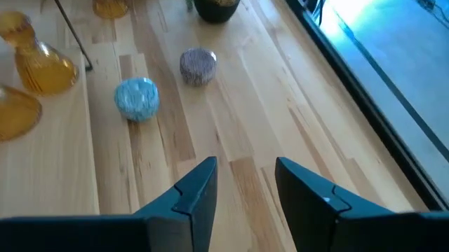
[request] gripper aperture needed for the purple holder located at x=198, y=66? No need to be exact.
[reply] About 61mm
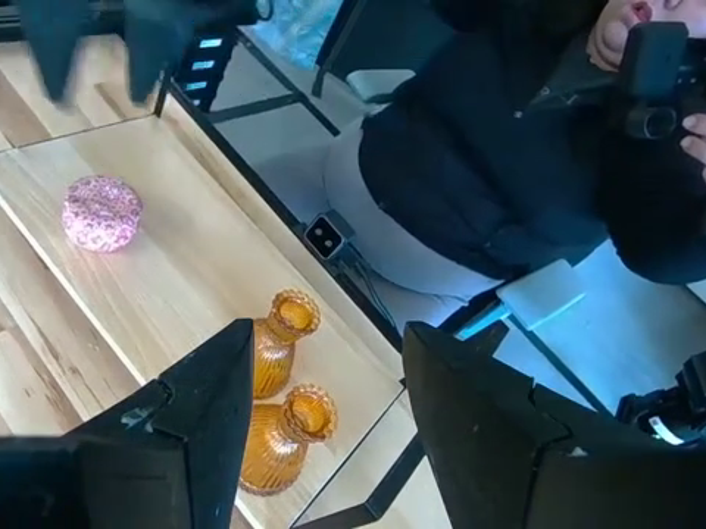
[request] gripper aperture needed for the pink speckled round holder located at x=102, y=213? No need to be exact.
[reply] About 59mm
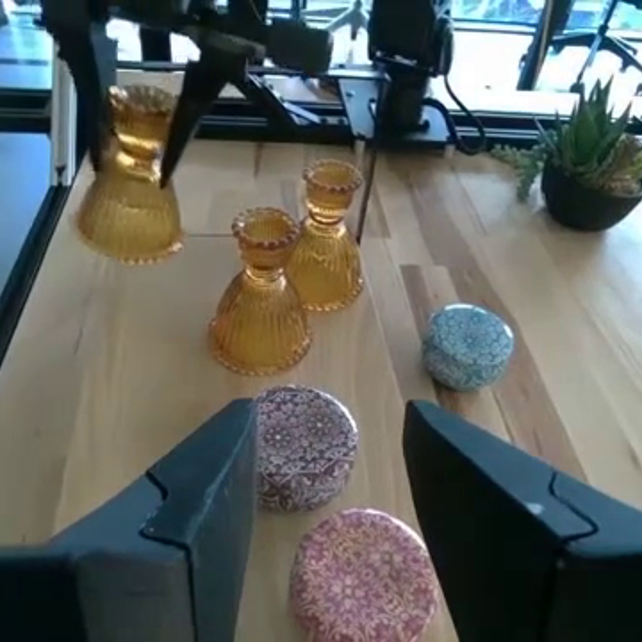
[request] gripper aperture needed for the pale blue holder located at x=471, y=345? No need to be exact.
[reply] About 60mm
